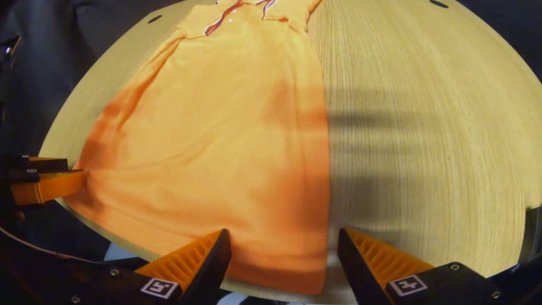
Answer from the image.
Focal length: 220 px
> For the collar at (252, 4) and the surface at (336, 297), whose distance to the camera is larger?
The collar at (252, 4)
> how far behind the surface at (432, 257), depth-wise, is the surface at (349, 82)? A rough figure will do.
9cm
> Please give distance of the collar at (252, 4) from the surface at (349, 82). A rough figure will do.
32cm
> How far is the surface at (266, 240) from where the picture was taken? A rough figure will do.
14cm
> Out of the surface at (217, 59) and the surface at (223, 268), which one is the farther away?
The surface at (217, 59)
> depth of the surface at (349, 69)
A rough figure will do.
21cm
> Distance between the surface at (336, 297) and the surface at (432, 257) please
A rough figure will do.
8cm
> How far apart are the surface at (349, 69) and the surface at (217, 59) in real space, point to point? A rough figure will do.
17cm
